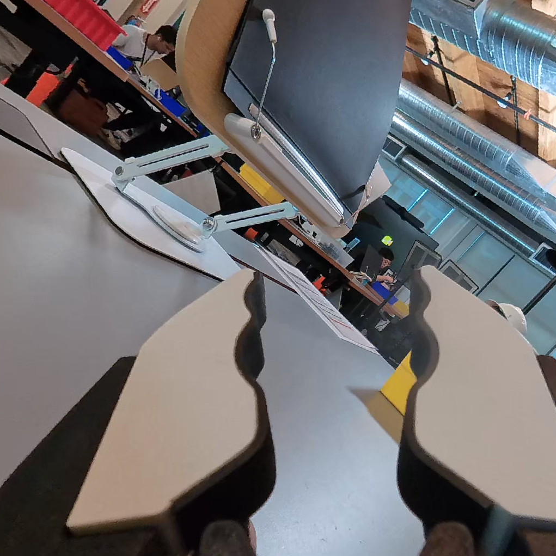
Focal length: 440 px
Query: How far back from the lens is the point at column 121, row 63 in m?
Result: 2.840 metres
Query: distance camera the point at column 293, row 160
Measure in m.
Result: 0.447 metres
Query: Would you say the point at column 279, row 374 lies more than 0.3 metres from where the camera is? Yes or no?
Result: yes
